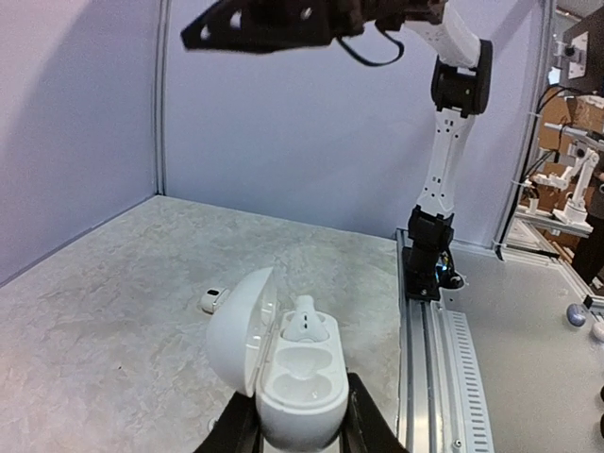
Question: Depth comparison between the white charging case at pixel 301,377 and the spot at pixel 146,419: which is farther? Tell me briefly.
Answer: I'd go with the spot at pixel 146,419.

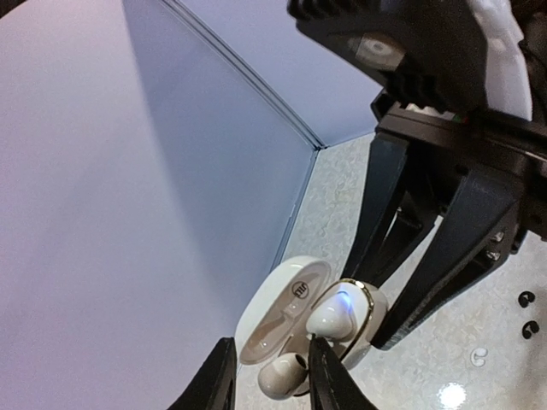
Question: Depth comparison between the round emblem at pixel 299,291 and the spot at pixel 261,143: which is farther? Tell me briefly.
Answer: I'd go with the spot at pixel 261,143.

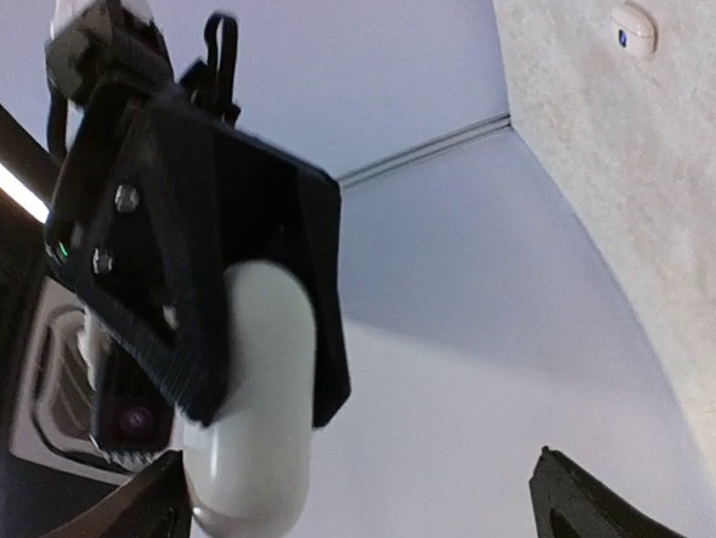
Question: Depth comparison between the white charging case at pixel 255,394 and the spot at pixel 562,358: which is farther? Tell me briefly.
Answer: I'd go with the spot at pixel 562,358.

